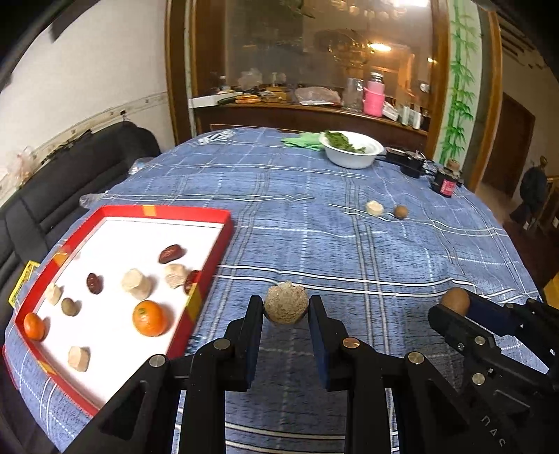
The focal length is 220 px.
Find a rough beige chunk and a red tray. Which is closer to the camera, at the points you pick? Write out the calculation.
Rough beige chunk: pixel (285, 306), depth ~ 11.3 cm
Red tray: pixel (209, 275), depth ~ 20.3 cm
Compare the depths: 11.3 < 20.3
Closer to the camera: rough beige chunk
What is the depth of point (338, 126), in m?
0.728
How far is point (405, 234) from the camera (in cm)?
27.0
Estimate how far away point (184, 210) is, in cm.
26.5
